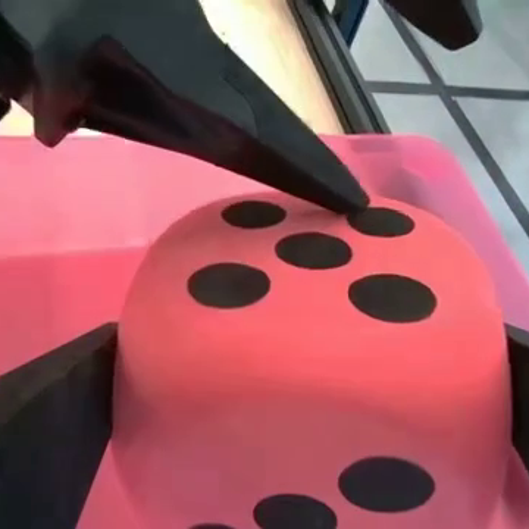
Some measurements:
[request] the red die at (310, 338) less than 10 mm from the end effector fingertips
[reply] no
